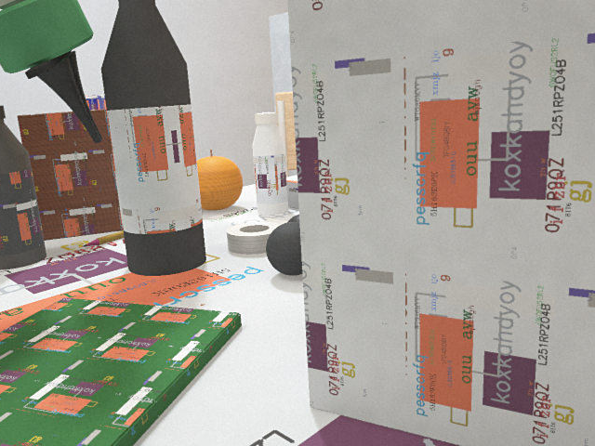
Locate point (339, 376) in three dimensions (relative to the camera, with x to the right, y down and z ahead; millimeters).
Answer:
(19, 72, 243)

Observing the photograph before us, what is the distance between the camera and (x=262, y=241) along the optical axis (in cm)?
51.2

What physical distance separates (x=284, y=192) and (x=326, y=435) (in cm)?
47.3

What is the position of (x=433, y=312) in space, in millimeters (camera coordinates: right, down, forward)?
(55, 37, 216)

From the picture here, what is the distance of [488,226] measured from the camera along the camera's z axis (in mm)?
198

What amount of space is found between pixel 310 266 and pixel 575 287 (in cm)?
10.3

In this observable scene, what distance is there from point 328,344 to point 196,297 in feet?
0.622

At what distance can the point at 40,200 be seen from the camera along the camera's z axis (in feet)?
1.976

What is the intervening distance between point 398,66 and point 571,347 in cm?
12.2

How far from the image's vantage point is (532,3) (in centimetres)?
17.5

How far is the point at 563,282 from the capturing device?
19.2cm

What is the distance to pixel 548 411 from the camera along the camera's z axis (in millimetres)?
205

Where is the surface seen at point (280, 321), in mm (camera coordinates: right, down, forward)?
(-12, 68, 356)

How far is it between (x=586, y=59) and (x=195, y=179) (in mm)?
354

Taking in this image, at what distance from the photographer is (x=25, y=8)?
38.6cm

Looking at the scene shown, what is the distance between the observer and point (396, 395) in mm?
232

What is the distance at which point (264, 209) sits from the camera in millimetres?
684
